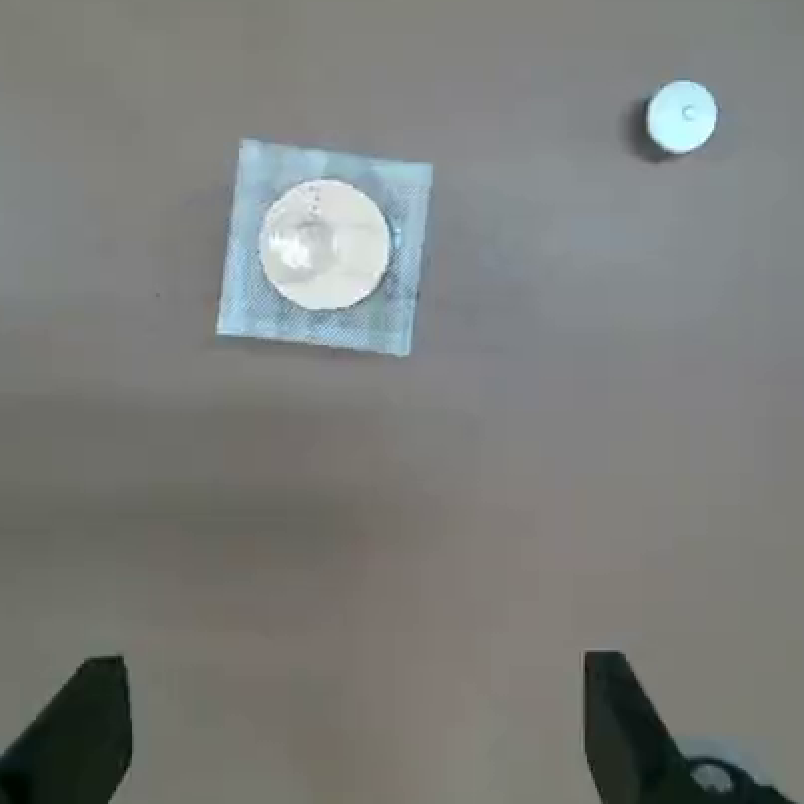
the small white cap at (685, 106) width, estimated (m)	0.053
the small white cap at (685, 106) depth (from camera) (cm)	57.9
